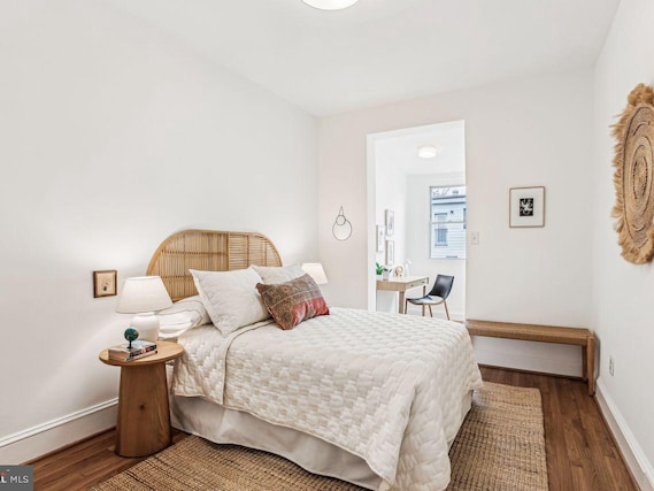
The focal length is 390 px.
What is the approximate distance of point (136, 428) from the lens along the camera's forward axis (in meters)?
2.12

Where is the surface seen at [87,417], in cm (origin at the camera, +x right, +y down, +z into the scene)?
(-142, 102, 231)

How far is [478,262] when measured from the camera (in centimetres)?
380

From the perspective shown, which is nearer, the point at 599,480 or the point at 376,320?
the point at 599,480

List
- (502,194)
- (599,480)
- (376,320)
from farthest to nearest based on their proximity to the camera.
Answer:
1. (502,194)
2. (376,320)
3. (599,480)

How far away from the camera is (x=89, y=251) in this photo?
2.31 meters

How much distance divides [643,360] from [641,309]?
247 mm

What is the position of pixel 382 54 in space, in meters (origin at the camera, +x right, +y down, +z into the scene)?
(0.43, -1.50, 3.10)

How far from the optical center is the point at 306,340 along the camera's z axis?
2.21m

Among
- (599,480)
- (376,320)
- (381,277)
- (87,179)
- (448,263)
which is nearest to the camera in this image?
(599,480)

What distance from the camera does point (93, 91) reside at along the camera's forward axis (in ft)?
7.65

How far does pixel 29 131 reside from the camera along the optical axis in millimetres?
2053

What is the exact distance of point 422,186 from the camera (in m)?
6.74

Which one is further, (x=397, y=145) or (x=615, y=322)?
(x=397, y=145)

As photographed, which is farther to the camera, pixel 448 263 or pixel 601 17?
pixel 448 263

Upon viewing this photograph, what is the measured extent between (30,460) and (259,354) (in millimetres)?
1301

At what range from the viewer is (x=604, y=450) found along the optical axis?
220 cm

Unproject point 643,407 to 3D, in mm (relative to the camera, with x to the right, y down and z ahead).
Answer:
(1519, 779, 1913)

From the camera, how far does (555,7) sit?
99.1 inches

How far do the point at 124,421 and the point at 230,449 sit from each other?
592mm

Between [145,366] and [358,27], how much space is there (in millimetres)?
2547

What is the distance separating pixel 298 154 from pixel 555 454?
133 inches

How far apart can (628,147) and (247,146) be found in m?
2.76
